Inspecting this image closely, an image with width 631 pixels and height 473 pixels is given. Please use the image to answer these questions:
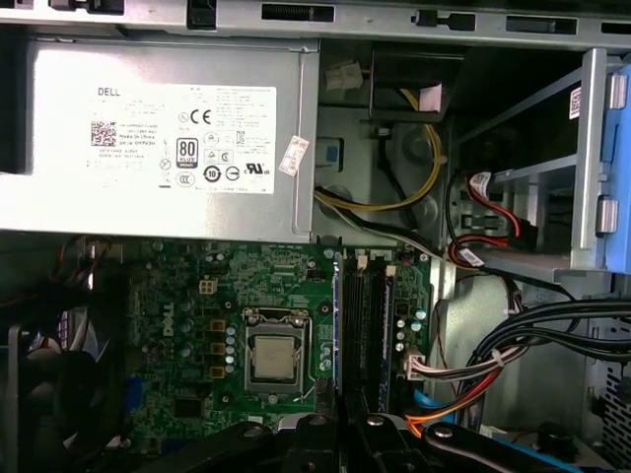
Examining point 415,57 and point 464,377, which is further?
point 464,377

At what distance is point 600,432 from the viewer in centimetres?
31.6

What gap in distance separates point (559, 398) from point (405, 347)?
0.499 ft

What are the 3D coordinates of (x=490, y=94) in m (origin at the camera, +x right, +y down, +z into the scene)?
(0.104, -0.087, 0.229)

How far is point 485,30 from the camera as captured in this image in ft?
0.477

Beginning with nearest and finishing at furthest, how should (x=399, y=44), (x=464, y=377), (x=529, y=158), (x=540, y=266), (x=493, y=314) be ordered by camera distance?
1. (x=399, y=44)
2. (x=540, y=266)
3. (x=529, y=158)
4. (x=464, y=377)
5. (x=493, y=314)

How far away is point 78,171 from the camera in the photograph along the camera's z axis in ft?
0.514

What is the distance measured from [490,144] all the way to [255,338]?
0.216 meters

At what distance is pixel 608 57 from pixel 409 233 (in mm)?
165

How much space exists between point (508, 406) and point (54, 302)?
0.342m

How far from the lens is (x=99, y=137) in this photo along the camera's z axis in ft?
0.512

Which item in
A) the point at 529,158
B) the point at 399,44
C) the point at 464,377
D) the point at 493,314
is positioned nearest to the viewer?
the point at 399,44

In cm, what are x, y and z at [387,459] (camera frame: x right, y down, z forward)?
(1.6, 4.7, 8.4)

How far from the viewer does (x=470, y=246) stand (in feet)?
0.911

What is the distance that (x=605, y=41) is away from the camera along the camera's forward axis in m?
0.147

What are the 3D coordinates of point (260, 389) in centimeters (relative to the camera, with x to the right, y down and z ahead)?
(-4.1, 11.4, 30.1)

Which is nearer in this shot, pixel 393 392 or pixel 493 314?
pixel 393 392

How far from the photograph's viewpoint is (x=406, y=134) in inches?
12.06

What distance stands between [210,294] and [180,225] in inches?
5.96

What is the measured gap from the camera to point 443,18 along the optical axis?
0.476 ft

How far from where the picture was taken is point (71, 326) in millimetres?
206

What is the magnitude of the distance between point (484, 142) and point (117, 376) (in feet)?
0.953

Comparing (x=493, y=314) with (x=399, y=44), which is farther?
(x=493, y=314)
